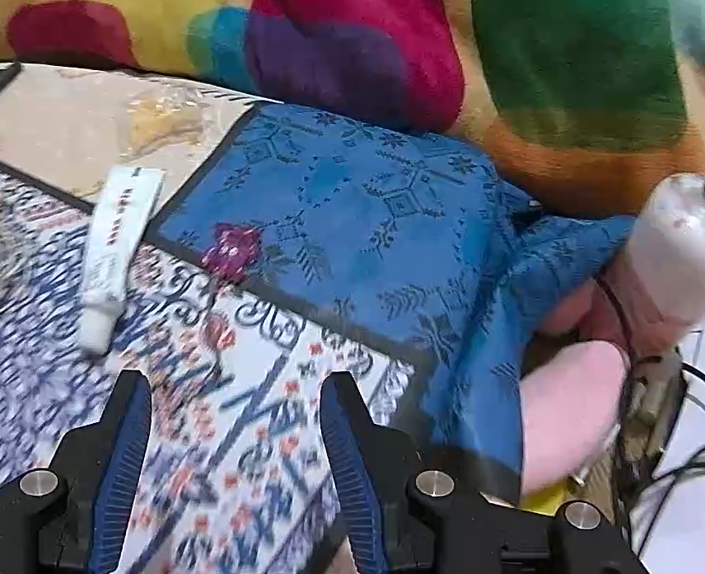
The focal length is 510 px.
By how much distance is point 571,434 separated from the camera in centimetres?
23.9

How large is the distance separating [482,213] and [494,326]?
51 mm

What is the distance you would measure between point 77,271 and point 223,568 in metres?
0.140

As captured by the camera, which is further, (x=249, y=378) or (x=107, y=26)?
(x=107, y=26)

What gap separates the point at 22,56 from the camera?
33.3 centimetres

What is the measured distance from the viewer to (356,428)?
0.096 metres

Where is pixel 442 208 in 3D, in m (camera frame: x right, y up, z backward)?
(0.041, 0.035, -0.226)

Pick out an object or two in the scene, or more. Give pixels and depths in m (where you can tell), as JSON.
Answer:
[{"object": "white pump bottle", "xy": [690, 244]}, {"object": "white tube", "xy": [122, 232], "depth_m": 0.204}, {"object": "clear crumpled wrapper", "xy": [167, 112]}, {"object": "small pink scrap", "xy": [233, 244], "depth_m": 0.209}]

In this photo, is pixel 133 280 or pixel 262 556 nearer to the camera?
pixel 262 556

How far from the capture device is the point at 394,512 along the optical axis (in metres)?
0.075

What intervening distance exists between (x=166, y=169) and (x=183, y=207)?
29 mm

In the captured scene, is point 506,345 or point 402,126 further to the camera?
point 402,126

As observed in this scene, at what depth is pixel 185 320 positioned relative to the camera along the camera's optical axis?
19.0 centimetres

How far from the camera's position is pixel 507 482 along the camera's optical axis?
7.11 inches

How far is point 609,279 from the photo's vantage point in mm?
261

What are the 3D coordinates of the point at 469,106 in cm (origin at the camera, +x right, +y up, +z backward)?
(7.1, 10.1, -27.7)

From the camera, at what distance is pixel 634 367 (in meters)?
0.259

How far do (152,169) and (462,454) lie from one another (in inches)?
7.54
